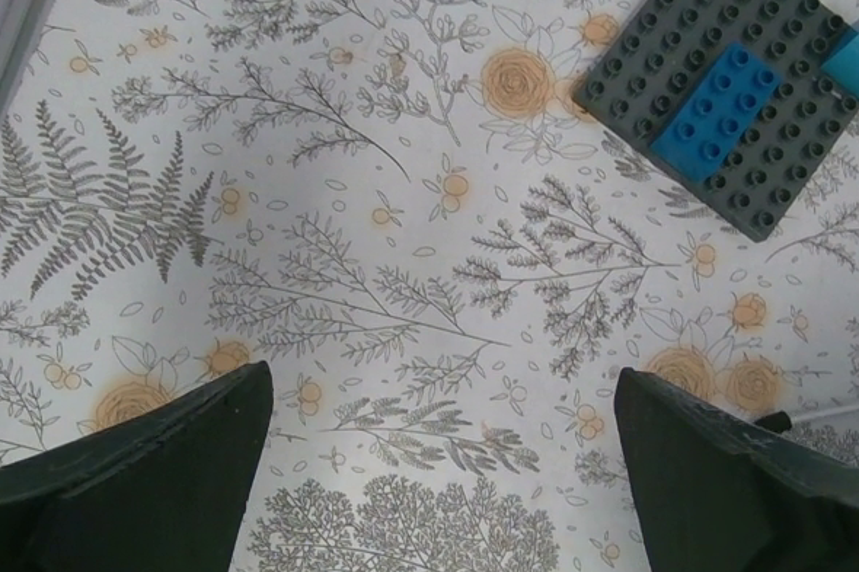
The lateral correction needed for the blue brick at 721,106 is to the right.
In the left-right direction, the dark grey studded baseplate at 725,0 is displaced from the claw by 152 mm to the right.
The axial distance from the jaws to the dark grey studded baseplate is 263 mm.
